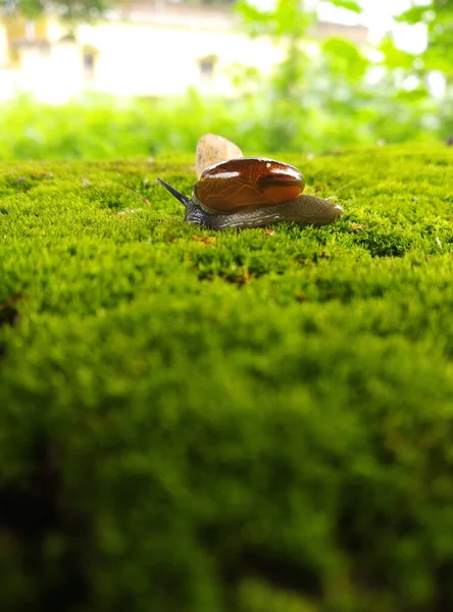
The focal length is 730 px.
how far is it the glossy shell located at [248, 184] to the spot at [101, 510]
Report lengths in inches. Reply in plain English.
Straight-line distance, the glossy shell located at [248, 184] to the spot at [101, 510]: 2.1 inches.
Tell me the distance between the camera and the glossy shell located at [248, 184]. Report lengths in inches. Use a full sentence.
The range from the camera to the glossy shell located at [248, 184] is 3.9 inches.
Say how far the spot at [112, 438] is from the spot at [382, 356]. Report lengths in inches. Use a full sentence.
Measured in 3D, the distance from the spot at [112, 438] to the spot at [382, 356] is 1.0 inches.
